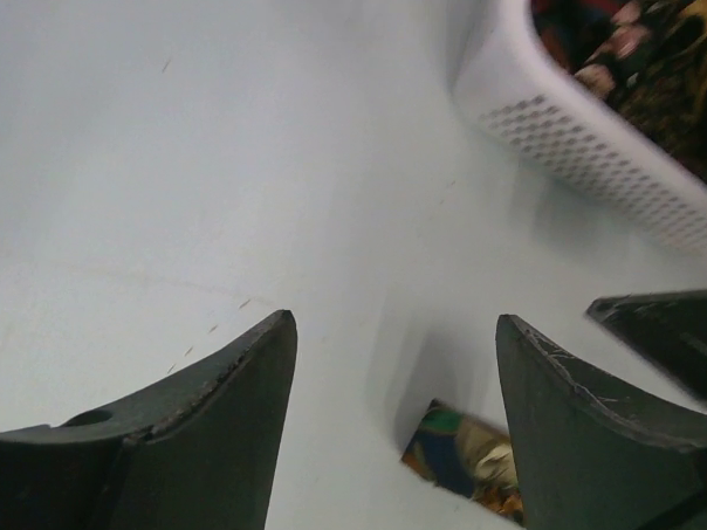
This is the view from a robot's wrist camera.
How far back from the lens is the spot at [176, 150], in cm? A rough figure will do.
26 cm.
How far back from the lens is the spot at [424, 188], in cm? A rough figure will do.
32 cm.
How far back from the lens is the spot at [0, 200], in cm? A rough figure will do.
23 cm.
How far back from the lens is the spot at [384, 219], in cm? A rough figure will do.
31 cm.
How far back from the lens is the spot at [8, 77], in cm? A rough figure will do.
23 cm.
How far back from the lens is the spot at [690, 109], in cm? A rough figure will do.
38 cm.
